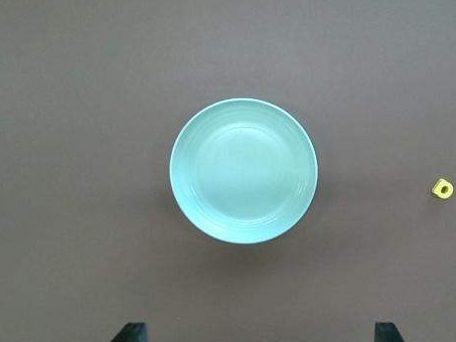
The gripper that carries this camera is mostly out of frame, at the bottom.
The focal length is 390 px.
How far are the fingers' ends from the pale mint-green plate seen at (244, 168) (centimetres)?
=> 38.3 cm
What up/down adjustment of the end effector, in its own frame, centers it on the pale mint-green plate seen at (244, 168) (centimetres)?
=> up: 5.3 cm
